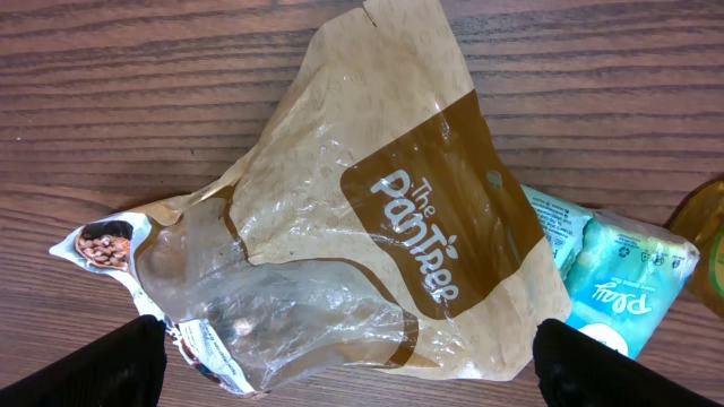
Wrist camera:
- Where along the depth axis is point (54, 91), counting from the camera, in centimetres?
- 18.3 cm
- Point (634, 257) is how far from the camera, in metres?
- 0.159 m
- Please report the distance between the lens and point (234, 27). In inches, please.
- 6.6 in
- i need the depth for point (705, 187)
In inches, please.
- 6.9 in
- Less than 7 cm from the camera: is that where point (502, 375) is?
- no
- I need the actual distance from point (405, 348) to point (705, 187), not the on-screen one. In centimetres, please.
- 16.3 cm
